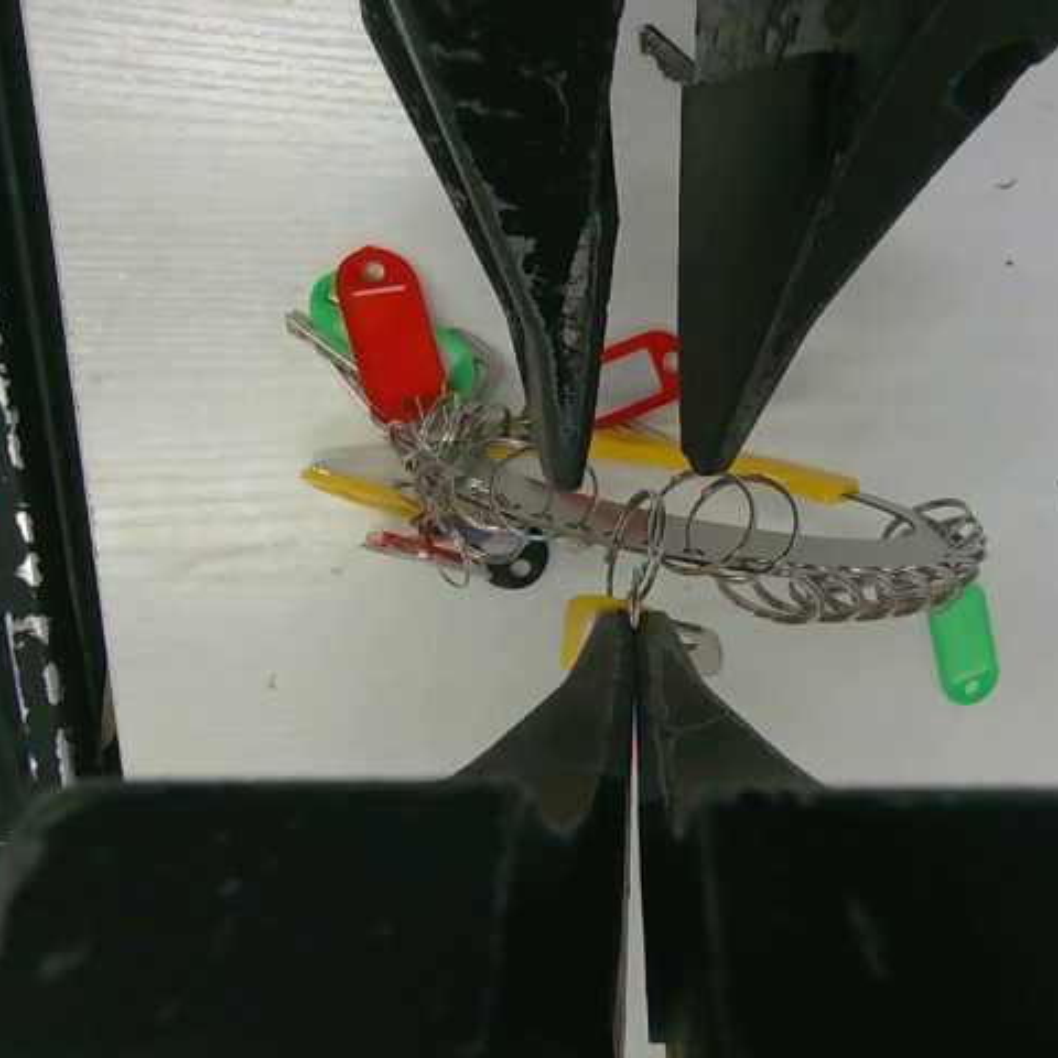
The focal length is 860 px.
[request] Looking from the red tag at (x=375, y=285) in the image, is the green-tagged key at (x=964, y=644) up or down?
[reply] down
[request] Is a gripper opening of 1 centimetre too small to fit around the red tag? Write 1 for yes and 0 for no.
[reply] 1
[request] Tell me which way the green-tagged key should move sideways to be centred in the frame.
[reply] left
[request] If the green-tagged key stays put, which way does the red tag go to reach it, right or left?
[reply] right
